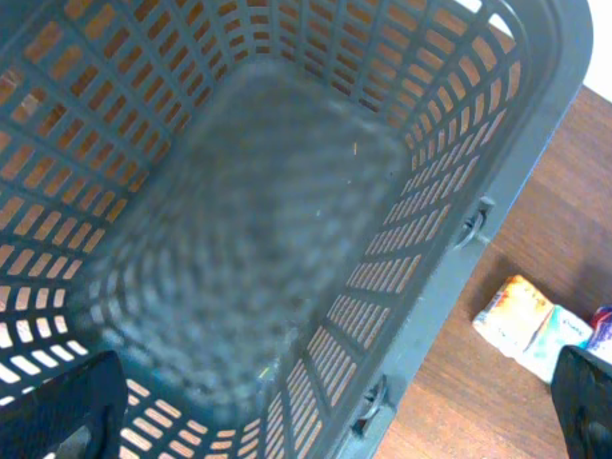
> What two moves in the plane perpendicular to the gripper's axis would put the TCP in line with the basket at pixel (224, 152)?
13.2 cm to the left; 7.2 cm down.
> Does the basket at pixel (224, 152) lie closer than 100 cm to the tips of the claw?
Yes.
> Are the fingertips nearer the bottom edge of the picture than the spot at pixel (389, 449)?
No.
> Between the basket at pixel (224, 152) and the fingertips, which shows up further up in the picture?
The basket at pixel (224, 152).
